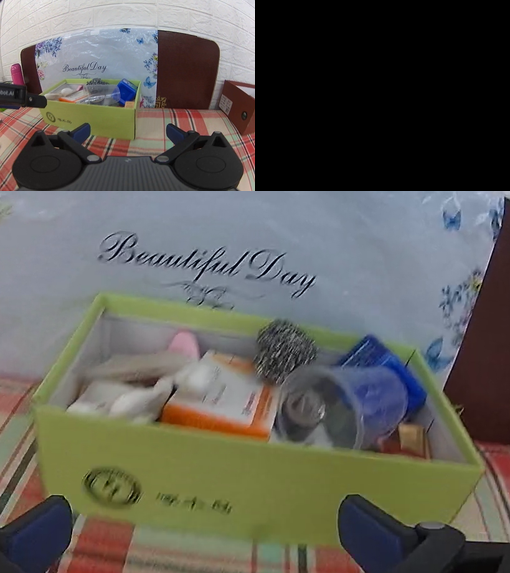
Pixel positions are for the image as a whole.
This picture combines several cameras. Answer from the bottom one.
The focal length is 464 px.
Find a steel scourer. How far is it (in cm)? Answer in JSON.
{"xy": [284, 349], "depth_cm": 32.8}
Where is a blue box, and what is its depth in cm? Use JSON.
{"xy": [382, 359], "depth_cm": 32.9}
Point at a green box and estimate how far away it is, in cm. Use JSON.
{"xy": [248, 477], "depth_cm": 25.9}
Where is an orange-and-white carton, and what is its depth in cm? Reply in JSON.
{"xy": [220, 396], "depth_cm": 30.2}
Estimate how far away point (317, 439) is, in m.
0.31
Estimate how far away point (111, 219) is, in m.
0.34
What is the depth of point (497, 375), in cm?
39.6
